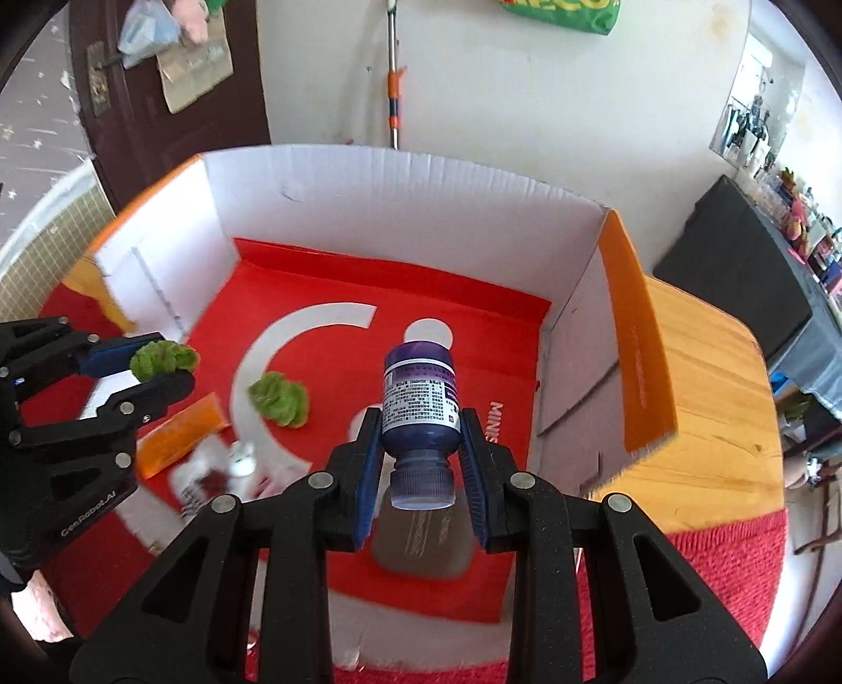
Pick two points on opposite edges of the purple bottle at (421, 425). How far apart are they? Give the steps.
True size ≈ 2.5 cm
Edge pixels: (382, 425), (459, 425)
Apparent size = 459 - 382 = 77 px
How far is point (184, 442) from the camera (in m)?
0.150
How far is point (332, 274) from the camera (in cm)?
23.7
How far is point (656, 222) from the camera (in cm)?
92.5
